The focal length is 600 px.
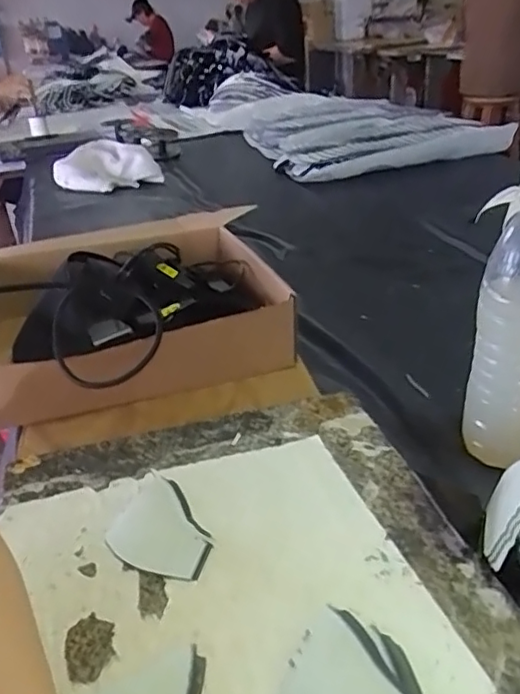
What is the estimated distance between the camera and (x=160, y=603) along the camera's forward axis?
36.0 centimetres

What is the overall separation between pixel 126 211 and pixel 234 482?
0.97 metres

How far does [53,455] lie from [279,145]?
118.1 cm

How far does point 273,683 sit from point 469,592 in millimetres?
129

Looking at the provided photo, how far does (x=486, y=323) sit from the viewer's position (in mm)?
456

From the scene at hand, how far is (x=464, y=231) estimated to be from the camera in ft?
3.26

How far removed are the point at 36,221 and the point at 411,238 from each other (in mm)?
773

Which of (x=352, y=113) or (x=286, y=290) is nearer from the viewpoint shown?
(x=286, y=290)

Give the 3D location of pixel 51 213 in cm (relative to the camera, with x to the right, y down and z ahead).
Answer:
(-45.0, -28.8, 127.7)

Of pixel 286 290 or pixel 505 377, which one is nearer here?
pixel 505 377

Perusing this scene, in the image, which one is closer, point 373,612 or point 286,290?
point 373,612

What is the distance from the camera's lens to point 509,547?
365mm

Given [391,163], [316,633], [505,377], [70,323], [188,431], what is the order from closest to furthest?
[316,633], [505,377], [188,431], [70,323], [391,163]

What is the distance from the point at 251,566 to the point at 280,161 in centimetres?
123.8

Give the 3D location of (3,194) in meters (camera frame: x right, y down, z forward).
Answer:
(-0.707, -0.420, 1.627)

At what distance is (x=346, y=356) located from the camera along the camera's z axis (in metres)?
0.65

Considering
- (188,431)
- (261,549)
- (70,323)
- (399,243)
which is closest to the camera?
(261,549)

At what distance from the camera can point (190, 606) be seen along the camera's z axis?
0.36 metres

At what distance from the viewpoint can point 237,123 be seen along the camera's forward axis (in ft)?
5.81

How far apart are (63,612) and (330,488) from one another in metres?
0.20

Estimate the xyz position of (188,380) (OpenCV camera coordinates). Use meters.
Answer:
(-0.070, 0.033, 0.581)

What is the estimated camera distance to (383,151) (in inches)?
52.88

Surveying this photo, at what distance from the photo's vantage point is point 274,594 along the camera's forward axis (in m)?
0.36
